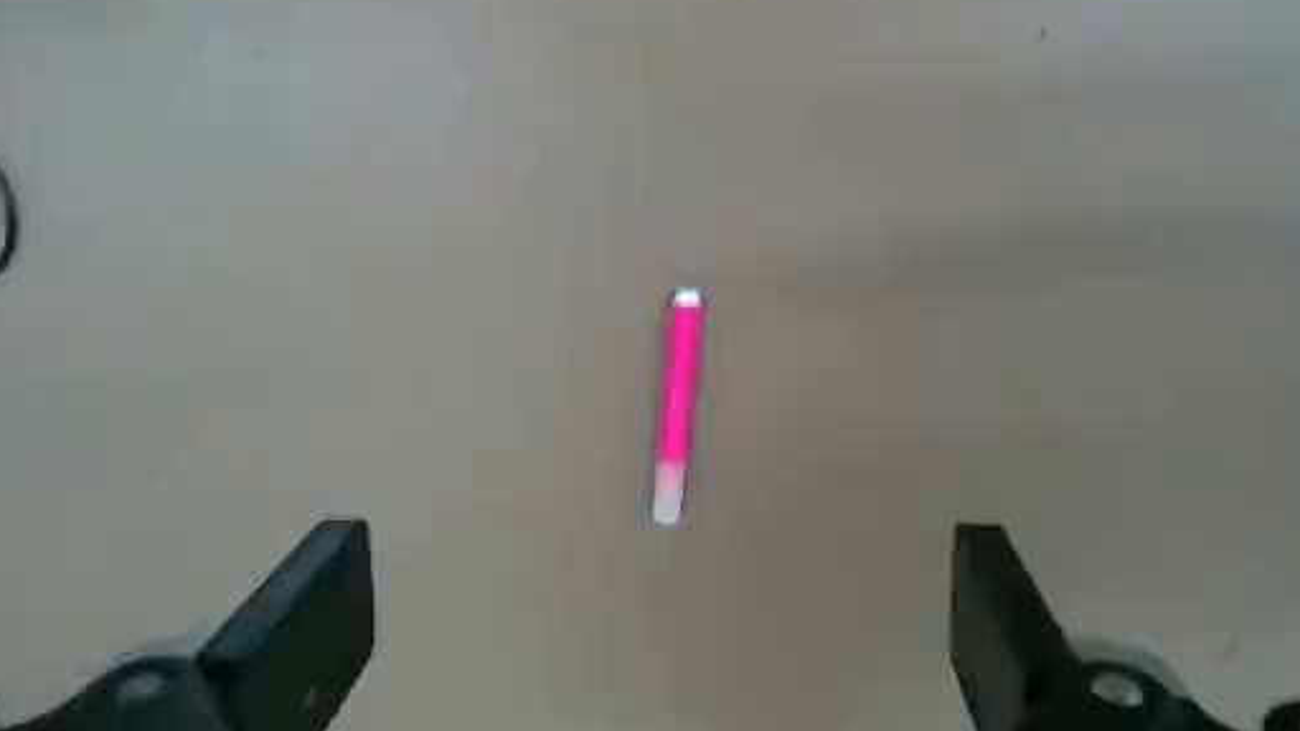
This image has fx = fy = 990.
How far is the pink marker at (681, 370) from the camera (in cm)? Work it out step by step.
True size ~ 13.7 cm
Endpoints: (668, 524), (689, 287)
Apparent size = sqrt((689 - 668)**2 + (524 - 287)**2) = 238 px
Depth = focal length * true size / apparent size = 990 * 13.7 / 238 = 57.0 cm
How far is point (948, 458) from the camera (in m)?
0.57
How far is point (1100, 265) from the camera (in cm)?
56.0
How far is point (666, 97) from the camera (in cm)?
53.3
